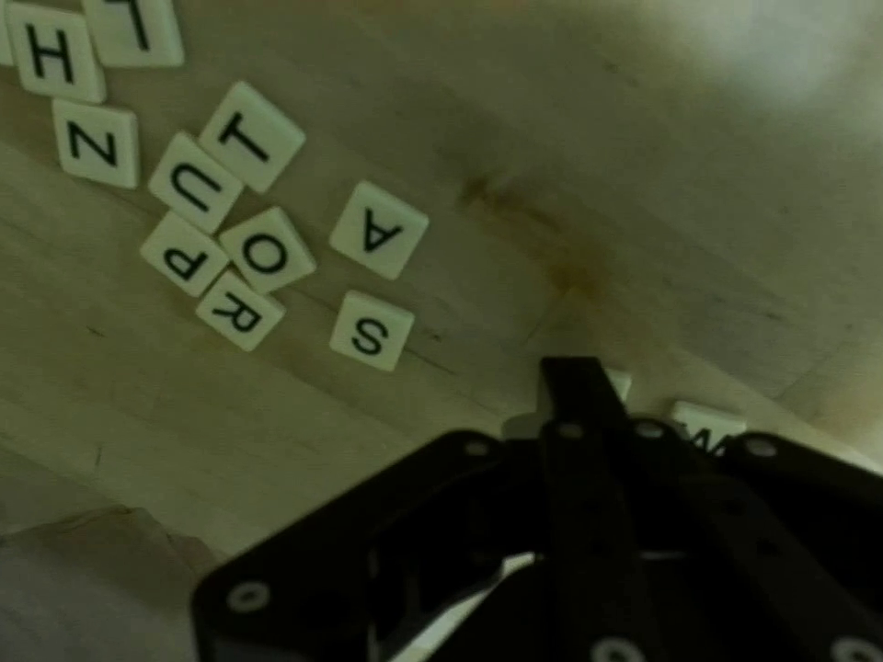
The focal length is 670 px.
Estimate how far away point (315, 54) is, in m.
0.14
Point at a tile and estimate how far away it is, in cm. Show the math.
Position in the image: (380, 228)
Edges: (343, 210), (413, 251)
Size in pixels = √((413 − 343)² + (251 − 210)²) = 81 px
Actual size ≈ 1.9 cm
Distance = focal length × actual size / size in pixels = 670 × 1.9 / 81 = 15.7 cm
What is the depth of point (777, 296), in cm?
15.6
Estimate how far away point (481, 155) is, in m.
0.15
